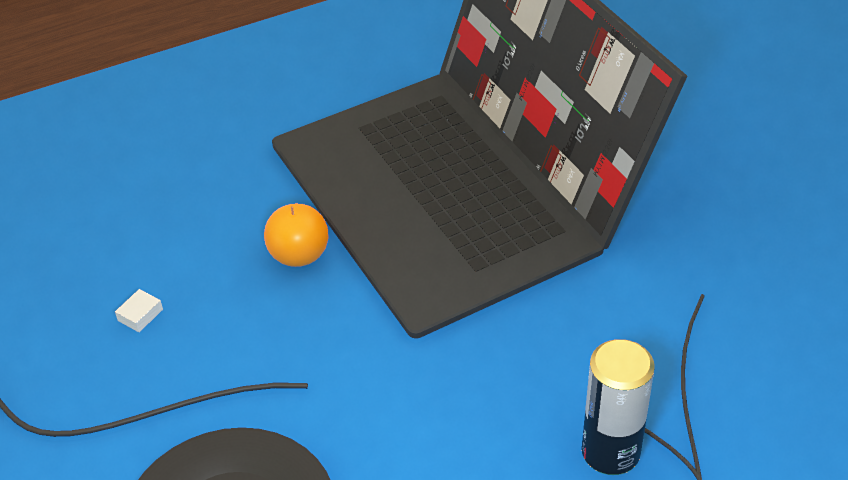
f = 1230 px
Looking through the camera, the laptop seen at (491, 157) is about 1.38 m away.
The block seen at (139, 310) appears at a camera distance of 1.23 m.
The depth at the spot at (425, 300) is 1.23 m.
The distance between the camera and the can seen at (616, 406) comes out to 1.02 m.
